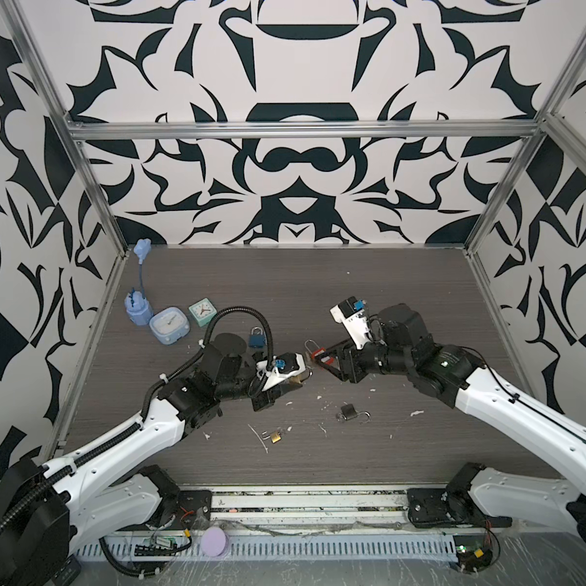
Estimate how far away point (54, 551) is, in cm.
42.2
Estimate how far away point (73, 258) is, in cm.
101.0
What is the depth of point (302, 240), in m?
1.27
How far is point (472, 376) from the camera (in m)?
0.53
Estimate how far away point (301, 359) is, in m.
0.67
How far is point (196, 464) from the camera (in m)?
0.82
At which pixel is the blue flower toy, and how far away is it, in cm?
(139, 311), 99.9 cm
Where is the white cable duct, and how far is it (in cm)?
(91, 549), 71.2 cm
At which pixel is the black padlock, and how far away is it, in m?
(348, 411), 0.885 m
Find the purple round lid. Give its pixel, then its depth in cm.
(213, 538), 64.5 cm
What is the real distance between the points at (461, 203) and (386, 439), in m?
0.76
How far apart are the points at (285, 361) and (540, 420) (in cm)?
36.5
